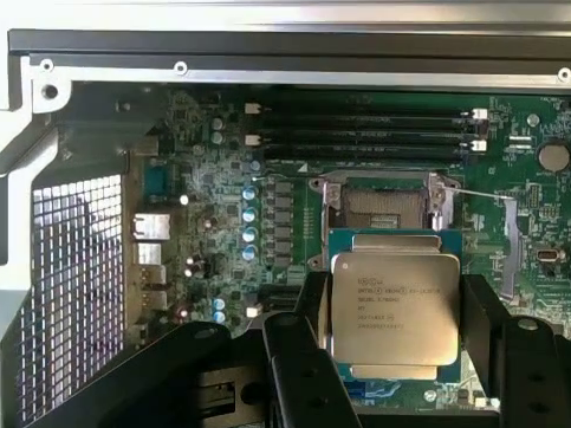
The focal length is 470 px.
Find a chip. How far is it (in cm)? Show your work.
Pixel: (395, 307)
Opposite edges: (394, 234), (394, 378)
Apparent size = 378 - 234 = 144 px
Physical size: about 4.2 cm
Distance = focal length * physical size / apparent size = 470 * 4.2 / 144 = 13.7 cm
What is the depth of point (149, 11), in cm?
17.3
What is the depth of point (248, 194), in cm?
31.7
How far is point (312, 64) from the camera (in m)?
0.17
